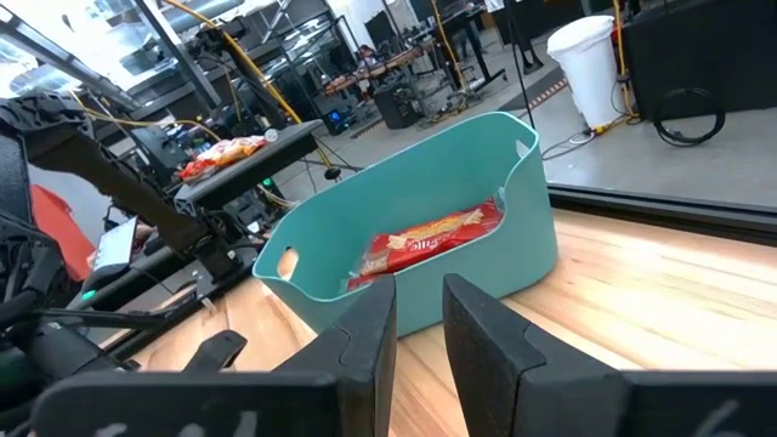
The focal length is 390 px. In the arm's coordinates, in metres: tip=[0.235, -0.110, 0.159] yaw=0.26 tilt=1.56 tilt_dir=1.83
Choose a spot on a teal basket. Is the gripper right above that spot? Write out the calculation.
Teal basket: at (474, 270)
Going straight down, the gripper lands: below the image
Gap right in the image ≈ 0.011 m
Gap up in the image ≈ 0.200 m
Image right, in the arm's axes = (cos(yaw), sin(yaw)) = (cos(0.26), sin(0.26)) = (0.966, 0.257)
Image up, in the arm's axes = (-sin(yaw), cos(yaw)) = (-0.257, 0.966)
Move = gap right · image right + gap up · image up = 0.011 · (0.966, 0.257) + 0.200 · (-0.257, 0.966) = (-0.041, 0.196) m
New position = tip + move = (0.235, -0.110) + (-0.041, 0.196) = (0.194, 0.086) m
Length of the move = √((-0.041)² + 0.196²) = 0.200 m
Lined up (within 0.02 m)? 0.200 ≥ 0.02, so no
